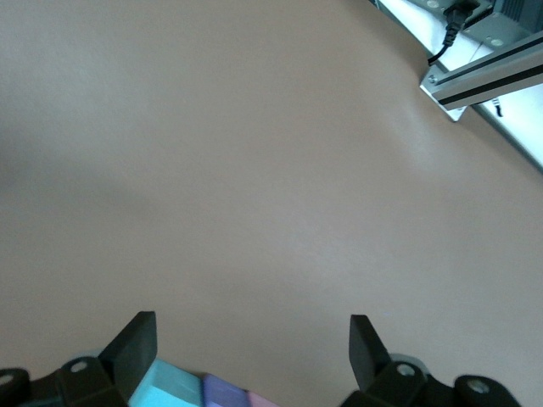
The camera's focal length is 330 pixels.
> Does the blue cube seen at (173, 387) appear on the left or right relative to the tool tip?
left
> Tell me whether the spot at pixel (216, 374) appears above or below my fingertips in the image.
below
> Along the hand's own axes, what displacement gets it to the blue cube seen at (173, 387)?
left 10.2 cm, down 15.4 cm, forward 18.4 cm
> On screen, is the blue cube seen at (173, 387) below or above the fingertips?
below
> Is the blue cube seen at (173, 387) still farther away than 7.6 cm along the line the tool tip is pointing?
yes
